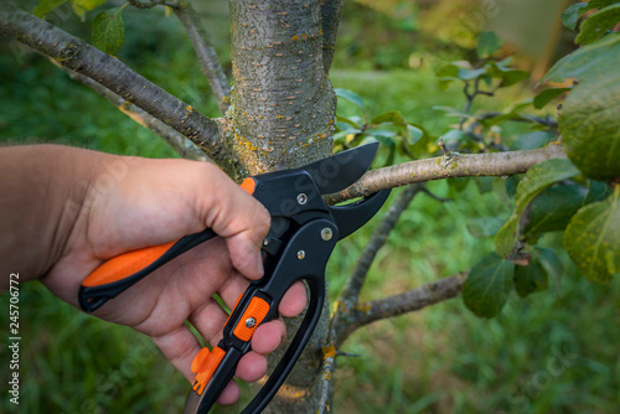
[INFO] the black handle at <120, 285> measured width: 1.7 cm
[INFO] distance from the green leaf at <527, 195> to the black handle at <120, 285>: 21.6 cm
